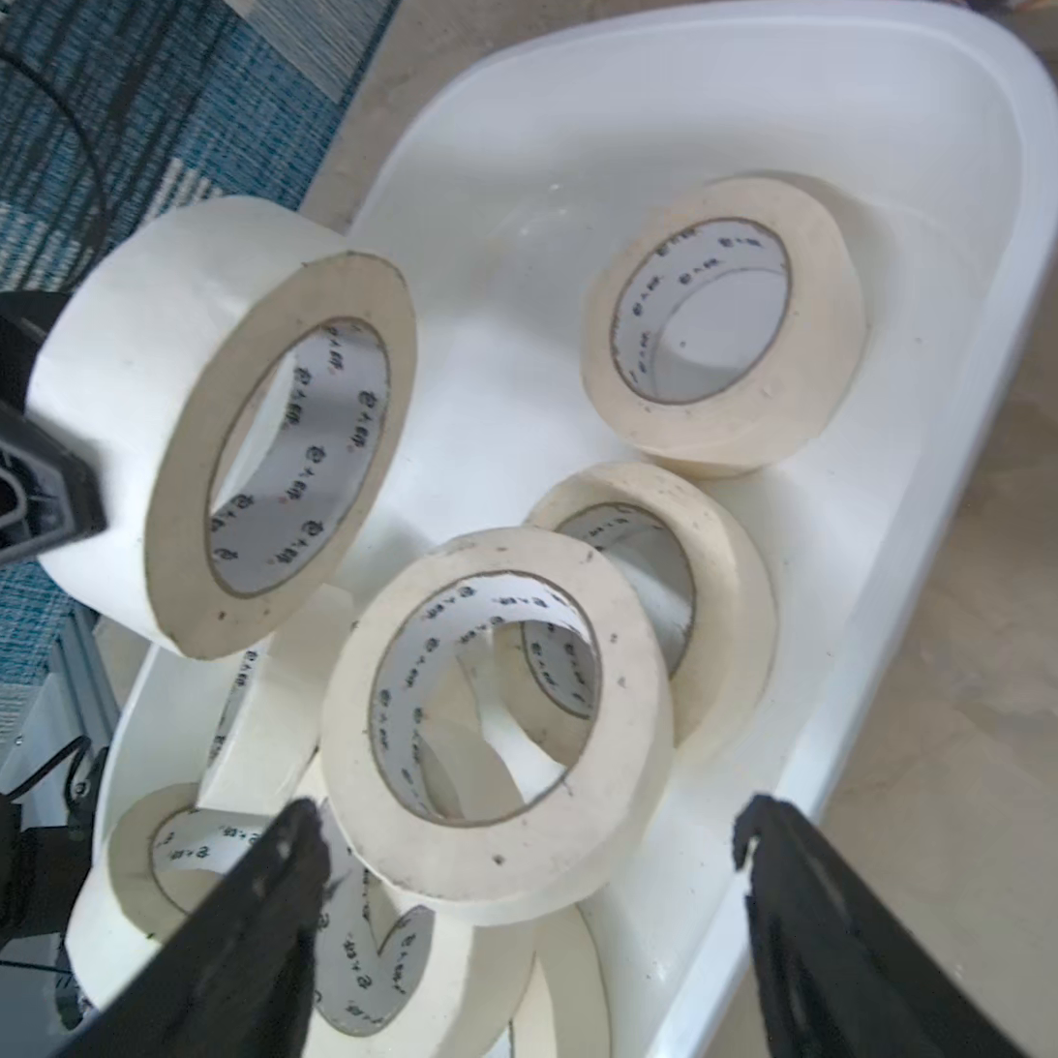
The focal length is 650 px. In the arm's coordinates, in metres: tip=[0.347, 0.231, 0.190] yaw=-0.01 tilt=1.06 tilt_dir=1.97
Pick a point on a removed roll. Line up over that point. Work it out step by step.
Removed roll: pixel (499, 870)
Where the gripper would land: (840, 834)
Offset right in the picture ≈ -0.069 m
Offset up in the picture ≈ -0.009 m
Picture right, in the arm's axes = (cos(yaw), sin(yaw)) = (cos(-0.01), sin(-0.01)) = (1.000, -0.010)
Picture up, in the arm's axes = (-sin(yaw), cos(yaw)) = (0.010, 1.000)
Move = offset right × picture right + offset up × picture up = -0.069 × (1.000, -0.010) + (-0.009) × (0.010, 1.000) = (-0.069, -0.008) m
New position = tip + move = (0.347, 0.231) + (-0.069, -0.008) = (0.278, 0.223) m
Distance to move = √((-0.069)² + (-0.008)²) = 0.069 m
Lined up before moving (within 0.02 m)? 0.069 ≥ 0.02, so no
